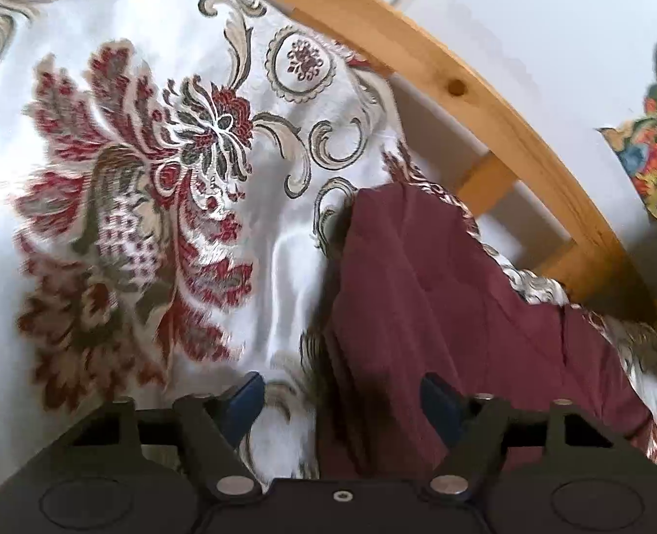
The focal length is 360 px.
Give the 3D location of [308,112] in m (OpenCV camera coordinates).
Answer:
(-0.016, -0.117, 0.261)

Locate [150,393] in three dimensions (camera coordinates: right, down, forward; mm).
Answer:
(-70, 49, 126)

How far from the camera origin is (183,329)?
0.540 ft

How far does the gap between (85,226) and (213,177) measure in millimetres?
83

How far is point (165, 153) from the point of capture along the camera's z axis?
16.4 cm

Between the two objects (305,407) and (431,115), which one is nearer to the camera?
(305,407)

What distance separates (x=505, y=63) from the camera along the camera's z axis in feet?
1.140

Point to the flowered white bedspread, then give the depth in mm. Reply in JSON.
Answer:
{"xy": [110, 228], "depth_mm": 129}

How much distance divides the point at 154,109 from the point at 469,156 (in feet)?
1.089

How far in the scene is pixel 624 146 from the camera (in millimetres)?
377

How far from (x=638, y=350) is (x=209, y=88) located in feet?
1.923

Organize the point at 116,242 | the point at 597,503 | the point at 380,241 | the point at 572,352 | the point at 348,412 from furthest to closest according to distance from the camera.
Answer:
the point at 572,352
the point at 380,241
the point at 348,412
the point at 116,242
the point at 597,503

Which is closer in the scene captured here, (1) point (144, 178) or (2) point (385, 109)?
(1) point (144, 178)

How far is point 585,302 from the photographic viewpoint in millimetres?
467

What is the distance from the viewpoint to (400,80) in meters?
0.342

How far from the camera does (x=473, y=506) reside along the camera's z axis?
5.2cm

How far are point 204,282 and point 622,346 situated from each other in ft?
1.723

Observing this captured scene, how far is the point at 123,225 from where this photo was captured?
0.134 metres
